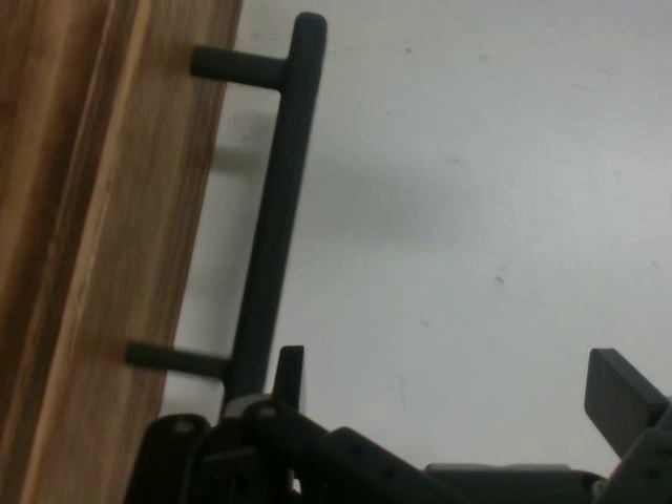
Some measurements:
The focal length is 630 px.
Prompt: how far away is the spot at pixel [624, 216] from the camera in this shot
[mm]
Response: 331 mm from the camera.

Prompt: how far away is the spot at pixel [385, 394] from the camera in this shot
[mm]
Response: 318 mm from the camera.

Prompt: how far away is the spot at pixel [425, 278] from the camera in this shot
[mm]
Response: 328 mm from the camera.

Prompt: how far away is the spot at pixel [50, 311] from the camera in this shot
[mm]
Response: 190 mm from the camera.

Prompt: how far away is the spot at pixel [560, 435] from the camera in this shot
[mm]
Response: 311 mm from the camera.

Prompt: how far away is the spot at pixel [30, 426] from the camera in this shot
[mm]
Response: 185 mm from the camera.

